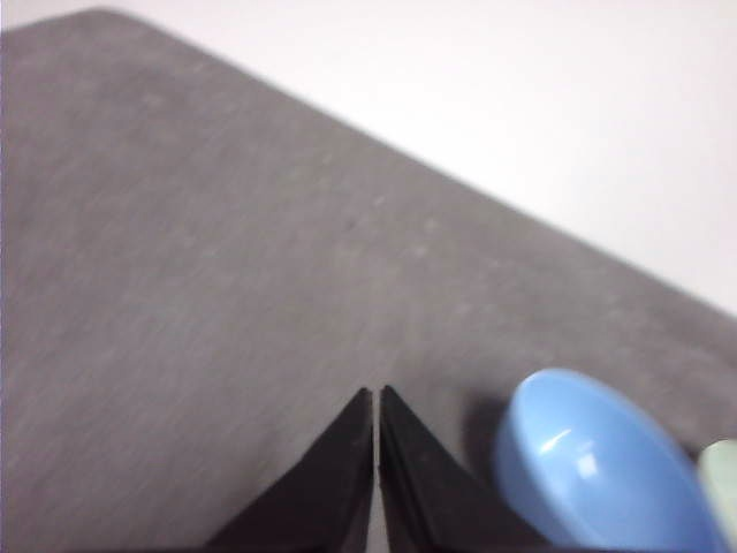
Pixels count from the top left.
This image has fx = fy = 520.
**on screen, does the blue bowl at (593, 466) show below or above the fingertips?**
below

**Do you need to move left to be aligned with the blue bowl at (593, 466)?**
no

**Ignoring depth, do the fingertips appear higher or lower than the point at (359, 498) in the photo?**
higher

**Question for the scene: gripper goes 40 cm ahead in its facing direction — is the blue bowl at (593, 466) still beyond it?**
no

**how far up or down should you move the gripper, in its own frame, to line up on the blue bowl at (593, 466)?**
16.8 cm down

